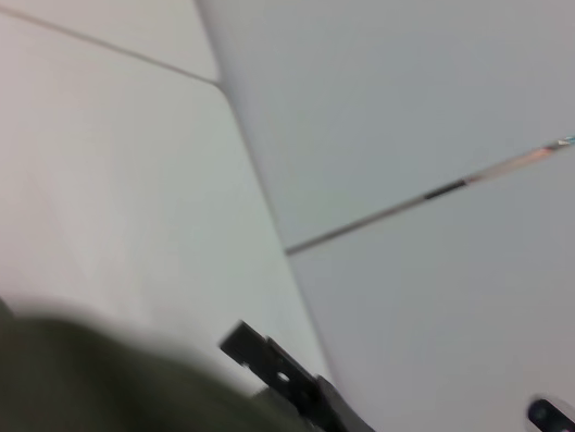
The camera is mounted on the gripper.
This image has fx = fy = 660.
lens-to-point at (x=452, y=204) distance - 607 mm
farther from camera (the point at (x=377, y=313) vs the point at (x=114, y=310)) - the point at (x=377, y=313)
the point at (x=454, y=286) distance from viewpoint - 612 mm
